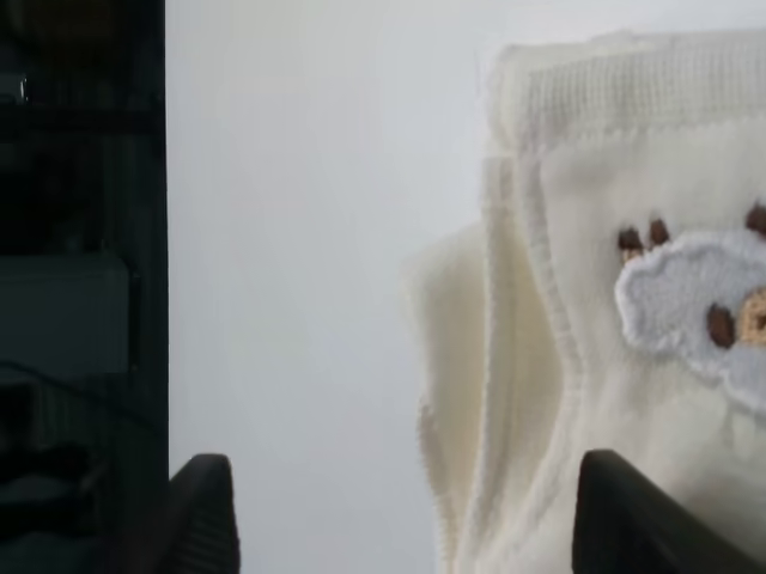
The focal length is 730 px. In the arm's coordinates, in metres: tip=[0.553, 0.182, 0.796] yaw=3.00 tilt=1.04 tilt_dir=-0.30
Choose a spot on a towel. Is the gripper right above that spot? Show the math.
Towel: pixel (597, 384)
Spot straight below the gripper: (585, 415)
Offset right in the image ≈ 0.002 m
Offset up in the image ≈ 0.007 m
Image right, in the arm's axes = (cos(yaw), sin(yaw)) = (cos(3.00), sin(3.00)) = (-0.990, 0.141)
Image up, in the arm's axes = (-sin(yaw), cos(yaw)) = (-0.141, -0.990)
Move = offset right * image right + offset up * image up = 0.002 * (-0.990, 0.141) + 0.007 * (-0.141, -0.990) = (-0.003, -0.007) m
New position = tip + move = (0.553, 0.182) + (-0.003, -0.007) = (0.550, 0.175) m
Length of the move = sqrt((-0.003)^2 + (-0.007)^2) = 0.008 m
Lined up (within 0.02 m)? 0.008 < 0.02, so yes
